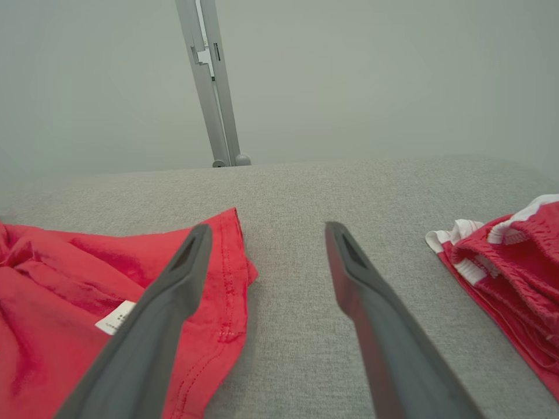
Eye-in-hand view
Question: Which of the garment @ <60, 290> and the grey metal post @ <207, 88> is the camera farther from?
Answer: The grey metal post is deeper.

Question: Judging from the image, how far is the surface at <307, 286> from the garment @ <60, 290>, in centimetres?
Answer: I get 19.2 cm.

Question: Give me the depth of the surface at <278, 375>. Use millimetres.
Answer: Close to 180 mm.

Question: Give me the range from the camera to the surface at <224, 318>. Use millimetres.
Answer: The surface at <224, 318> sits about 199 mm away.

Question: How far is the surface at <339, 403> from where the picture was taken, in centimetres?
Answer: That's 16.7 cm.

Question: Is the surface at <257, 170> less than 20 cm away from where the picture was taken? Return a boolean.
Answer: false

